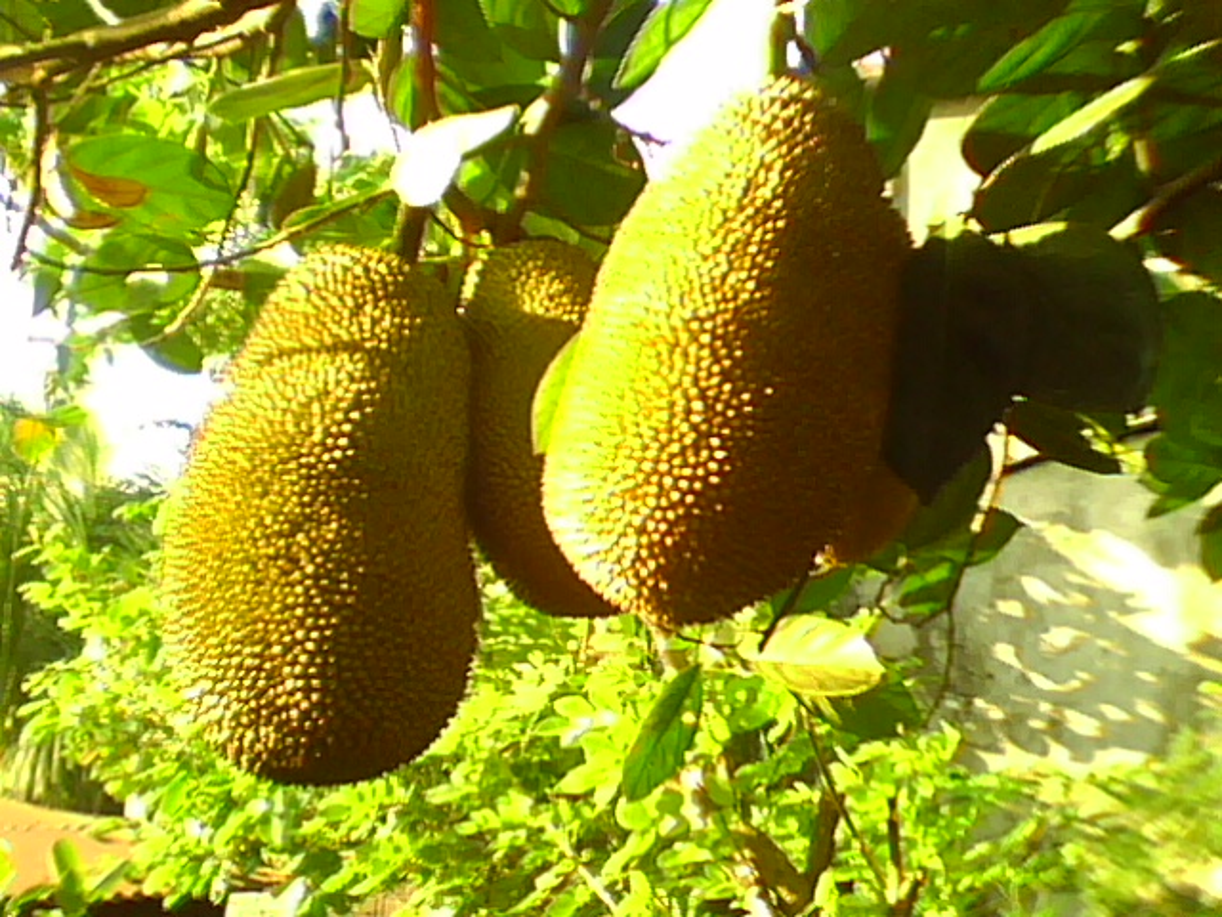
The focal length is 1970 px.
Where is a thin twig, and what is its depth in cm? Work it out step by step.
Location: (228, 256)
Edge pixels: (37, 260), (392, 191)
Span in pixels = sqrt((392 - 37)^2 + (260 - 191)^2) = 362 px
Actual span ≈ 27.7 cm
Depth = focal length * actual span / span in pixels = 1970 * 27.7 / 362 = 150.7 cm
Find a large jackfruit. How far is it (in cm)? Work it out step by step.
Location: (736, 369)
Edge pixels: (663, 625), (812, 86)
Span in pixels = sqrt((812 - 663)^2 + (625 - 86)^2) = 559 px
Actual span ≈ 35.4 cm
Depth = focal length * actual span / span in pixels = 1970 * 35.4 / 559 = 124.8 cm
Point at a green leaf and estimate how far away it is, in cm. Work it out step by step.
Location: (1089, 319)
Edge pixels: (1066, 224), (1110, 409)
Span in pixels = sqrt((1110 - 1066)^2 + (409 - 224)^2) = 190 px
Actual span ≈ 11.5 cm
Depth = focal length * actual span / span in pixels = 1970 * 11.5 / 190 = 119.2 cm
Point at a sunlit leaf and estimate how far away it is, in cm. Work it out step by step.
Location: (159, 180)
Edge pixels: (71, 148), (228, 211)
Span in pixels = sqrt((228 - 71)^2 + (211 - 148)^2) = 169 px
Actual span ≈ 14.2 cm
Depth = focal length * actual span / span in pixels = 1970 * 14.2 / 169 = 165.5 cm
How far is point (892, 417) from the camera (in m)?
1.251
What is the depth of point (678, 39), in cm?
127.6
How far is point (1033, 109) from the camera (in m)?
1.337
